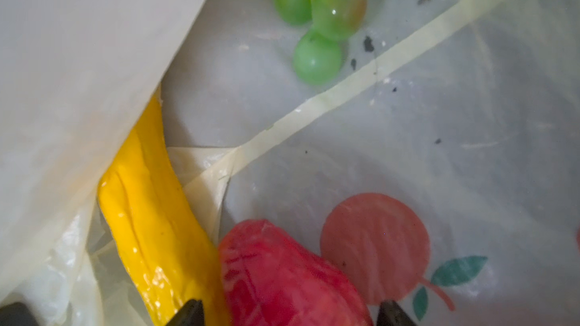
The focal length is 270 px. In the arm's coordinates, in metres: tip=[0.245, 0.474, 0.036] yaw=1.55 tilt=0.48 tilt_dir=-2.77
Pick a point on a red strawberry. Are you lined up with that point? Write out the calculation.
Red strawberry: at (295, 317)
Spot straight below the gripper: (289, 312)
Gap right in the image ~ 0.005 m
Gap up in the image ~ 0.007 m
Image right, in the arm's axes = (cos(yaw), sin(yaw)) = (cos(1.55), sin(1.55)) = (0.021, 1.000)
Image up, in the arm's axes = (-sin(yaw), cos(yaw)) = (-1.000, 0.021)
Move = gap right * image right + gap up * image up = 0.005 * (0.021, 1.000) + 0.007 * (-1.000, 0.021) = (-0.007, 0.005) m
New position = tip + move = (0.245, 0.474) + (-0.007, 0.005) = (0.238, 0.479) m
Distance to move = sqrt((-0.007)**2 + 0.005**2) = 0.009 m
Lined up (within 0.02 m)? 0.009 < 0.02, so yes
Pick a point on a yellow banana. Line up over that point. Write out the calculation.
Yellow banana: at (150, 225)
Spot straight below the gripper: (289, 312)
Gap right in the image ~ -0.053 m
Gap up in the image ~ 0.027 m
Image right, in the arm's axes = (cos(yaw), sin(yaw)) = (cos(1.55), sin(1.55)) = (0.021, 1.000)
Image up, in the arm's axes = (-sin(yaw), cos(yaw)) = (-1.000, 0.021)
Move = gap right * image right + gap up * image up = -0.053 * (0.021, 1.000) + 0.027 * (-1.000, 0.021) = (-0.028, -0.052) m
New position = tip + move = (0.245, 0.474) + (-0.028, -0.052) = (0.217, 0.422) m
Distance to move = sqrt((-0.028)**2 + (-0.052)**2) = 0.059 m
Lined up already (within 0.02 m)? 0.059 >= 0.02, so no
